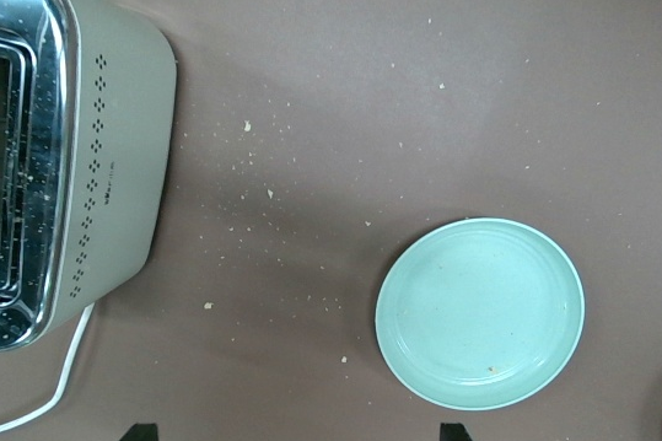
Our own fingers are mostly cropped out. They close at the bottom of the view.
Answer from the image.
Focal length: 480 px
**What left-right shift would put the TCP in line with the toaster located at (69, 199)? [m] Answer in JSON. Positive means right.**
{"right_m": -0.152}

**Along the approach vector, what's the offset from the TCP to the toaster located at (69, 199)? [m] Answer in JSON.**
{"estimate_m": 0.137}

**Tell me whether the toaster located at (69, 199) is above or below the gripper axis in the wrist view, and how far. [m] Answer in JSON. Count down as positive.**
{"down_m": -0.084}

